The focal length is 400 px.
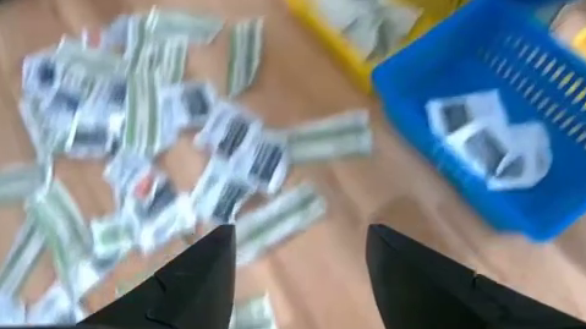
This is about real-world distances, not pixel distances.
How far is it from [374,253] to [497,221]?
0.21 metres

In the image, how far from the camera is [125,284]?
30.5cm

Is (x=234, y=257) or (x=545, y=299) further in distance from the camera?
(x=545, y=299)

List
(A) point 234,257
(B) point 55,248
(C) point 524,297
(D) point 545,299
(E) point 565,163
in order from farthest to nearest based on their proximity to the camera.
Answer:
1. (B) point 55,248
2. (E) point 565,163
3. (D) point 545,299
4. (A) point 234,257
5. (C) point 524,297

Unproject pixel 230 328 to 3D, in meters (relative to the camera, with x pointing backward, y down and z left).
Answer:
(-0.281, 0.118, 0.045)

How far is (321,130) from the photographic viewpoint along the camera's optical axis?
1.091 ft

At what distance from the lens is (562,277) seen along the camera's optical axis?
0.27 m

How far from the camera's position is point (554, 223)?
23.3 centimetres

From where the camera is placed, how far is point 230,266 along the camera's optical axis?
0.09m

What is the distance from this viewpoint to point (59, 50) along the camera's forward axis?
0.41m

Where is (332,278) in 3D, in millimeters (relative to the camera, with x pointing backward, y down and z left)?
(-289, 83, -28)

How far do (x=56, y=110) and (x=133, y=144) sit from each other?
0.11 m

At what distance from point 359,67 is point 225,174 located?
13.6 centimetres

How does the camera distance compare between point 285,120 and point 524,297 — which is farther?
point 285,120

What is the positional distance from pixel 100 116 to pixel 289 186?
0.648 ft

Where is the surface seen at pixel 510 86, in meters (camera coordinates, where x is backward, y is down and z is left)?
(-0.322, -0.062, -0.172)

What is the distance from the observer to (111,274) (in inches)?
12.18

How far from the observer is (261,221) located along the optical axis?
31.1 centimetres

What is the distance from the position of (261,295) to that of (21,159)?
27.1 centimetres

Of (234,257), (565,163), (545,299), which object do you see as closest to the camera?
(234,257)

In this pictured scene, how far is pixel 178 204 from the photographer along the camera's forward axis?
0.32 meters

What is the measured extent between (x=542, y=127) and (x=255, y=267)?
0.24 metres

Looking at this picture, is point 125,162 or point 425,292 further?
point 125,162
